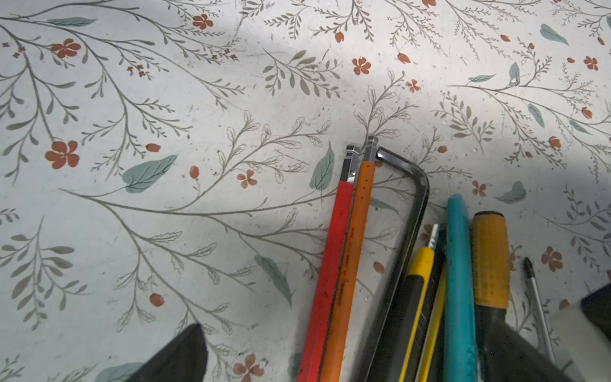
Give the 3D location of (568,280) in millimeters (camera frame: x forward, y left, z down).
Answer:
(182, -188, 60)

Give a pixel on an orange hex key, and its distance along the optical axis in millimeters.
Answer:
(350, 257), 176 millimeters

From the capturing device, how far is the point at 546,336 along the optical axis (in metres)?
0.172

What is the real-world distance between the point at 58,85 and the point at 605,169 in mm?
418

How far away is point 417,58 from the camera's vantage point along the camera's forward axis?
232 millimetres

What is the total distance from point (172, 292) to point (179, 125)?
3.96 inches

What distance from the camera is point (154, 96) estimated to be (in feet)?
0.699

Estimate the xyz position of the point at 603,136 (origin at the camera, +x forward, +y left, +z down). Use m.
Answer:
(0.216, -0.265, -0.045)

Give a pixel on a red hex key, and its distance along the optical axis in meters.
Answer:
[325,274], 0.175 meters

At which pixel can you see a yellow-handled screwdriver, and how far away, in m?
(488, 262), 0.168 m

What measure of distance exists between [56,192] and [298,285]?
0.153m

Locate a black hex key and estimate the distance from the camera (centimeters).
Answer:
(423, 198), 19.2 centimeters

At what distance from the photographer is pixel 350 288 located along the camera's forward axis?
0.562 feet

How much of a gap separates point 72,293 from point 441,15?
333 mm

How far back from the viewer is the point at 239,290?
0.179 metres

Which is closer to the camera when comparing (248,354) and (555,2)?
(248,354)

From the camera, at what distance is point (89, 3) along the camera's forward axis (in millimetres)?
233

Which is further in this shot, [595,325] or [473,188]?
[473,188]

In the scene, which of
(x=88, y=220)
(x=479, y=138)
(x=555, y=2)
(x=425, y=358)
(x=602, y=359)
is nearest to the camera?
(x=602, y=359)

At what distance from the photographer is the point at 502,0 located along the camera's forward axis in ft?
0.845

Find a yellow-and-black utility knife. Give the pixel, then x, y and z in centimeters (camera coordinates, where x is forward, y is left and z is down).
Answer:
(416, 283), at (16.6, -6.7, 5.1)

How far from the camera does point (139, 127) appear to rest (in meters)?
0.206
